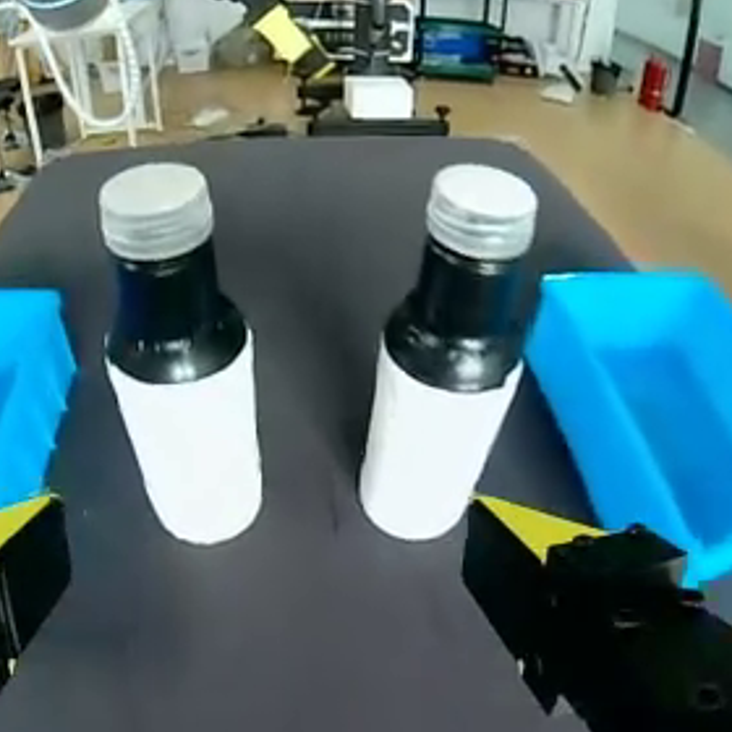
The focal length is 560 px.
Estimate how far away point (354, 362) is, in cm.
40.4
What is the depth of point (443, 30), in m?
3.531
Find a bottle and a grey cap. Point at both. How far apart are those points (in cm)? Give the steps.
Bottle: at (453, 349), depth ≈ 21.0 cm
Grey cap: at (155, 205), depth ≈ 17.7 cm
Offset across the image ≈ 11.9 cm
Depth offset = 21.0 - 17.7 = 3.3 cm
Straight-line distance = √(offset across the image² + depth offset²) = √(11.9² + 3.3²) = 12.3 cm
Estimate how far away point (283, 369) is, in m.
0.398
